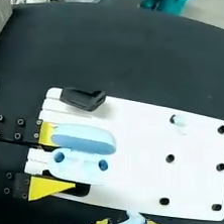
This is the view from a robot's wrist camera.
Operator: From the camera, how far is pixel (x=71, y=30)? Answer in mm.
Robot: 399 mm
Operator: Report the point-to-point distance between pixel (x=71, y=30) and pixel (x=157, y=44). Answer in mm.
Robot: 171 mm
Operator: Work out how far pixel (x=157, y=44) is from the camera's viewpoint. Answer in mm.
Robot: 385 mm
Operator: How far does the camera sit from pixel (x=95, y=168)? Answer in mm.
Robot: 152 mm
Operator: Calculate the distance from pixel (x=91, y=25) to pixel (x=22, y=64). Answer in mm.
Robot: 152 mm
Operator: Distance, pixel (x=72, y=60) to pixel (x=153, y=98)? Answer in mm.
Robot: 156 mm
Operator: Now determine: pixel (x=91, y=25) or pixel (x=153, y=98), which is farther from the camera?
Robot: Pixel (x=91, y=25)
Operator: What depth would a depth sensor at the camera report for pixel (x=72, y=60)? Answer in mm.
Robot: 366 mm
